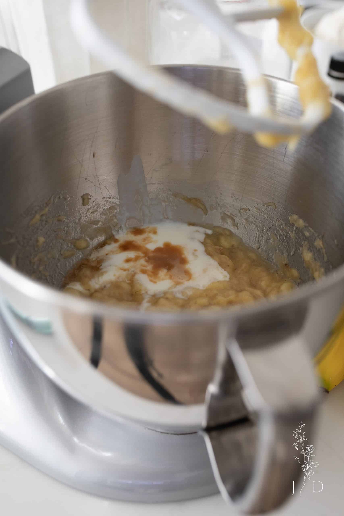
Is the surface at (79, 243) nearer to the point the photo was taken from than the surface at (46, 303)?
(1) No (2) Yes
=> 1
Determine whether the mashed banana at (177, 270) is located at a distance greater than 300 mm from the camera.
(1) No (2) Yes
=> 2
For my depth test, please say which of the surface at (132, 435) and the surface at (315, 256) is the farther object.
(1) the surface at (315, 256) (2) the surface at (132, 435)
=> 1
